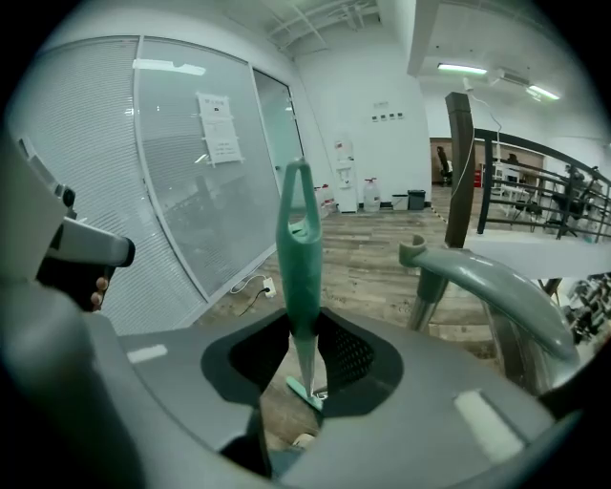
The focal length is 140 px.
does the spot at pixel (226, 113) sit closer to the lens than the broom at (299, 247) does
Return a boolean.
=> false
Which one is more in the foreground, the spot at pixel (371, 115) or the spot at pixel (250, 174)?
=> the spot at pixel (250, 174)
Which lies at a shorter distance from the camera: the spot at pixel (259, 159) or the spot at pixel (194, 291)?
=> the spot at pixel (194, 291)
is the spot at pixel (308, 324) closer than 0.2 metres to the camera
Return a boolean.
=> true
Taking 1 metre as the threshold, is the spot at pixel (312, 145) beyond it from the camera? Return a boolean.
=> true
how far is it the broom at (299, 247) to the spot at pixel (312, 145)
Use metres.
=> around 2.73 metres
